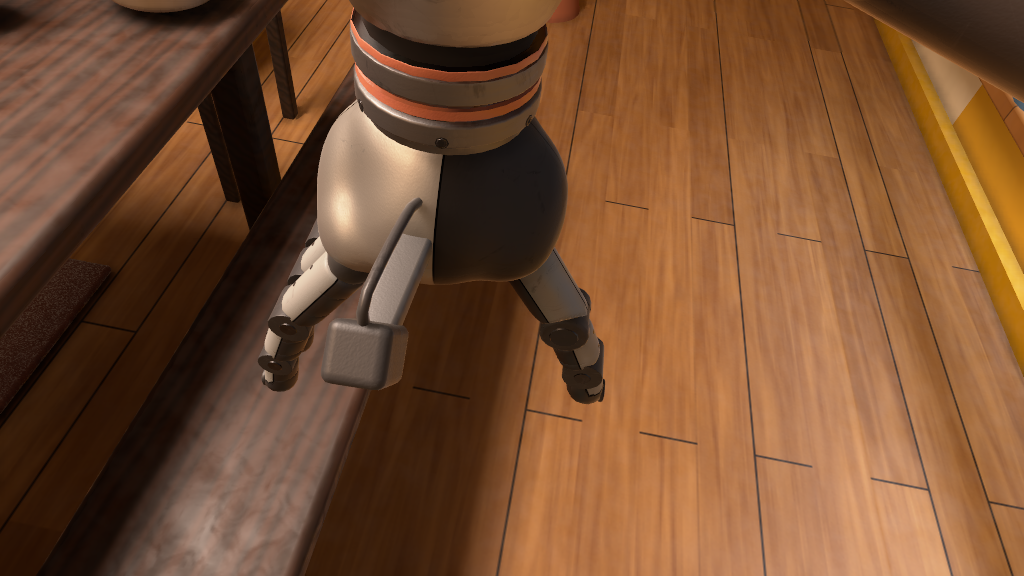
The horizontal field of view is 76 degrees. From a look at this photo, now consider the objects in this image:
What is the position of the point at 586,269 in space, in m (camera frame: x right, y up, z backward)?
(0.202, 0.050, -1.775)

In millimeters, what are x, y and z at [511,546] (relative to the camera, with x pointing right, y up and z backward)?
(-1, -504, -1276)

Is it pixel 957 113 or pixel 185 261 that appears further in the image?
pixel 957 113

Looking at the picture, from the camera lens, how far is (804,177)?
2144 millimetres

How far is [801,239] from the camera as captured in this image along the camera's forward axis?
1945mm

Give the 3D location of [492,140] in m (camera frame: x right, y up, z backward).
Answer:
(-0.006, 0.045, -0.198)

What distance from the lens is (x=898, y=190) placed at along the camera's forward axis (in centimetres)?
215.1

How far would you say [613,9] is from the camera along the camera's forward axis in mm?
2765

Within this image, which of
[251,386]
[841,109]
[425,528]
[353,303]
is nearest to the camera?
[251,386]

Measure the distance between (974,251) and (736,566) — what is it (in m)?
1.341

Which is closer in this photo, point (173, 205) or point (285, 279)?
point (285, 279)

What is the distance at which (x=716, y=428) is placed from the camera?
1.495 m

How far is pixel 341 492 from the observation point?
1.310 m

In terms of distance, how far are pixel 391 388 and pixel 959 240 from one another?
1776 millimetres

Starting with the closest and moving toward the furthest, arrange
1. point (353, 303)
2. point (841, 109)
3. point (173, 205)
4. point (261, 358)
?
point (261, 358) → point (353, 303) → point (173, 205) → point (841, 109)

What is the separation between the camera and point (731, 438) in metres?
1.483

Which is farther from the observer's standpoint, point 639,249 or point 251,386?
point 639,249

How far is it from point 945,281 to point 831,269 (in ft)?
1.114

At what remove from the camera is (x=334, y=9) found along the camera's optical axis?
99.50 inches

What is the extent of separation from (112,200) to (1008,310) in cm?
209.4

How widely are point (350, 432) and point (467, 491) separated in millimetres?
527

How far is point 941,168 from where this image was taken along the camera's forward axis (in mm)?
2224

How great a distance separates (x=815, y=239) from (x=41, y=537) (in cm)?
201.1
